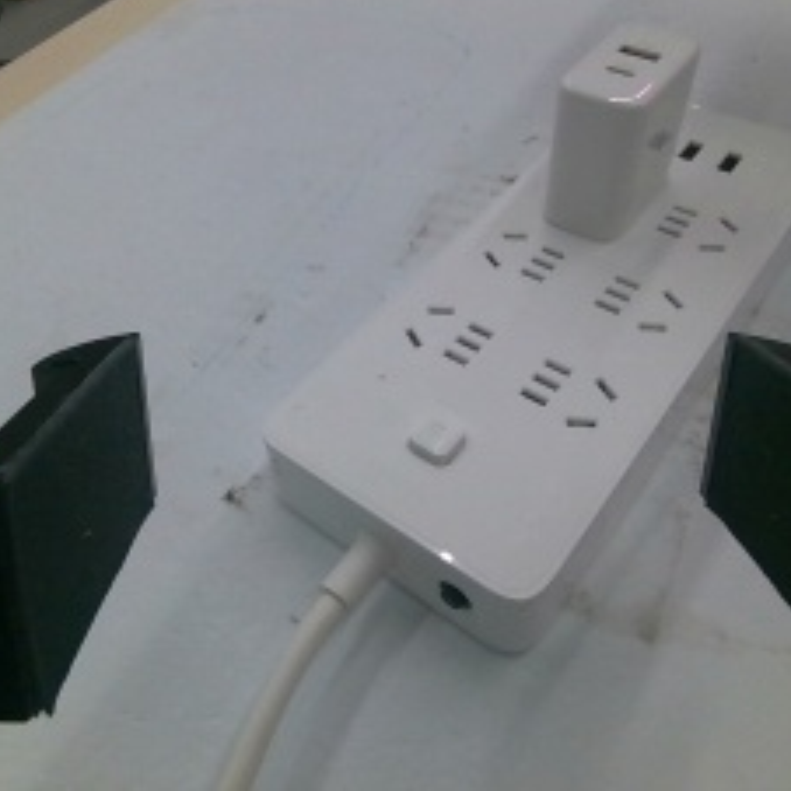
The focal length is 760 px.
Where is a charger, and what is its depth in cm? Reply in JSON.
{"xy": [614, 131], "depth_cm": 22.0}
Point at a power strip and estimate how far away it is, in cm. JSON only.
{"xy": [547, 386], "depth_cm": 20.6}
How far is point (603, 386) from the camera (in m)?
0.205
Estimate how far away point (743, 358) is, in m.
0.099
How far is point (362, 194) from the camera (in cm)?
32.3
